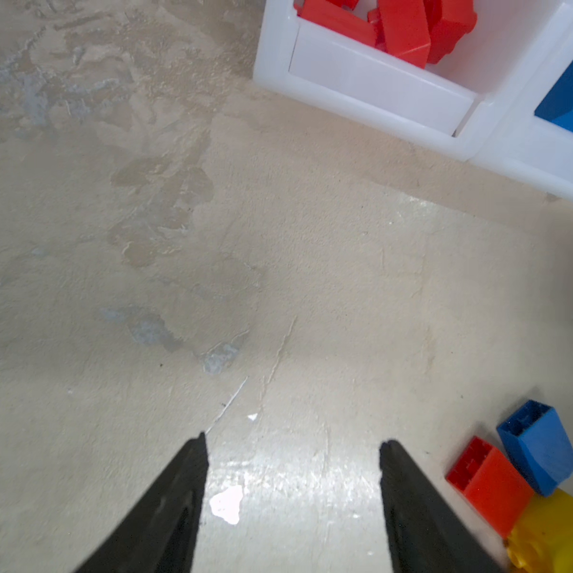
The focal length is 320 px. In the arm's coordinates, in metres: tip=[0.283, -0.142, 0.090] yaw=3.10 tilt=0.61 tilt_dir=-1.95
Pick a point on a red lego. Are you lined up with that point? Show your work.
Red lego: at (484, 476)
Spot straight below the gripper: (259, 397)
Gap right in the image ~ 0.125 m
Gap up in the image ~ -0.045 m
Image right, in the arm's axes = (cos(yaw), sin(yaw)) = (cos(3.10), sin(3.10)) = (-0.999, 0.042)
Image up, in the arm's axes = (-sin(yaw), cos(yaw)) = (-0.042, -0.999)
Move = gap right * image right + gap up * image up = 0.125 * (-0.999, 0.042) + (-0.045) * (-0.042, -0.999) = (-0.123, 0.050) m
Goal = tip + move = (0.283, -0.142) + (-0.123, 0.050) = (0.160, -0.092) m
Length of the move = sqrt((-0.123)**2 + 0.050**2) = 0.133 m
Lined up (within 0.02 m)? 0.133 >= 0.02, so no
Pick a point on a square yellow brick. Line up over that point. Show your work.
Square yellow brick: at (557, 540)
Spot straight below the gripper: (259, 397)
Gap right in the image ~ 0.156 m
Gap up in the image ~ -0.072 m
Image right, in the arm's axes = (cos(yaw), sin(yaw)) = (cos(3.10), sin(3.10)) = (-0.999, 0.042)
Image up, in the arm's axes = (-sin(yaw), cos(yaw)) = (-0.042, -0.999)
Move = gap right * image right + gap up * image up = 0.156 * (-0.999, 0.042) + (-0.072) * (-0.042, -0.999) = (-0.153, 0.078) m
Goal = tip + move = (0.283, -0.142) + (-0.153, 0.078) = (0.130, -0.064) m
Length of the move = sqrt((-0.153)**2 + 0.078**2) = 0.172 m
Lined up to begin with (within 0.02 m)? 0.172 >= 0.02, so no
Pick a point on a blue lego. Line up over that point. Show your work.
Blue lego: at (532, 432)
Spot straight below the gripper: (259, 397)
Gap right in the image ~ 0.158 m
Gap up in the image ~ -0.024 m
Image right, in the arm's axes = (cos(yaw), sin(yaw)) = (cos(3.10), sin(3.10)) = (-0.999, 0.042)
Image up, in the arm's axes = (-sin(yaw), cos(yaw)) = (-0.042, -0.999)
Move = gap right * image right + gap up * image up = 0.158 * (-0.999, 0.042) + (-0.024) * (-0.042, -0.999) = (-0.157, 0.031) m
Goal = tip + move = (0.283, -0.142) + (-0.157, 0.031) = (0.126, -0.111) m
Length of the move = sqrt((-0.157)**2 + 0.031**2) = 0.160 m
Lined up to begin with (within 0.02 m)? 0.160 >= 0.02, so no
